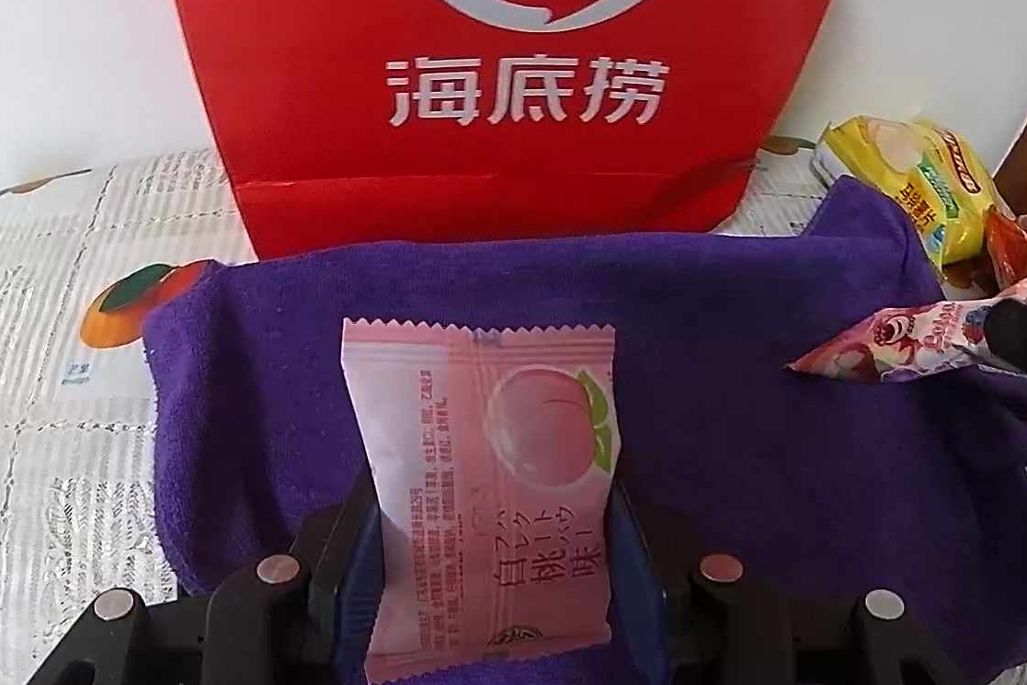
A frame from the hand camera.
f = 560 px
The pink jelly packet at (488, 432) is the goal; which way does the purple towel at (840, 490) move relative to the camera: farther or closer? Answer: closer
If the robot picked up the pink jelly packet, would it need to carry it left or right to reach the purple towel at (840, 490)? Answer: right
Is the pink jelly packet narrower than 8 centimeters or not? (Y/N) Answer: Y
